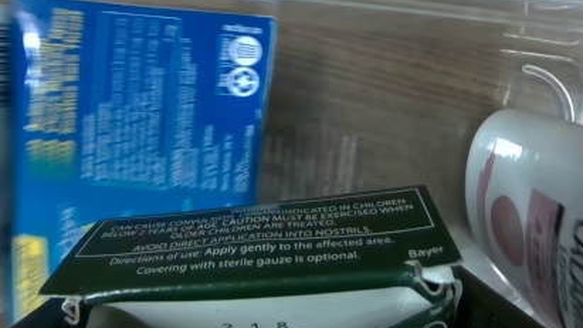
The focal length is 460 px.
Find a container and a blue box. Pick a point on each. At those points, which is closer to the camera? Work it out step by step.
Container: at (429, 40), depth: about 17.2 cm
Blue box: at (142, 78), depth: about 14.0 cm
Comparison: 14.0 < 17.2
Closer: blue box
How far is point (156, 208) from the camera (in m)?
0.146
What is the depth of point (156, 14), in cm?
13.9
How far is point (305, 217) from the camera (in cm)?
8.0
